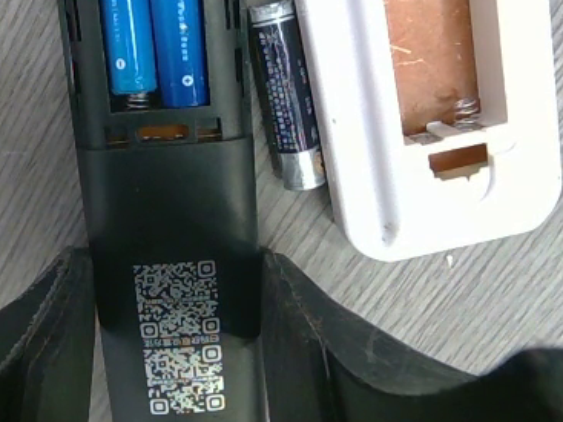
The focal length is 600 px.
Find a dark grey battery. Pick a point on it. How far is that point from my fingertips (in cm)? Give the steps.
Where the fingertips would meet: at (179, 263), depth ≈ 14.9 cm
Dark grey battery: at (290, 94), depth ≈ 13.3 cm
Forward = object depth - fingertip depth = 13.3 - 14.9 = -1.6 cm
Right of the fingertips ≈ 2.5 cm
Down from the fingertips ≈ -3.9 cm
Distance = √(forward² + right² + down²) = √((-1.6)² + 2.5² + (-3.9)²) = 4.9 cm
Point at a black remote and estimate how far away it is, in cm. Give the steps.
Position in the image: (161, 215)
Opposite edges: (77, 157), (251, 145)
Apparent size = √((251 - 77)² + (157 - 145)²) = 174 px
Real size ≈ 3.8 cm
Depth = focal length · real size / apparent size = 600 · 3.8 / 174 = 13.1 cm
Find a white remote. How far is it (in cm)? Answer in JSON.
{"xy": [422, 32], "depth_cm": 12.6}
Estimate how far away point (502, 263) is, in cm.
15.1
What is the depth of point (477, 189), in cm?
12.6
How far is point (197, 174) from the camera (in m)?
0.131
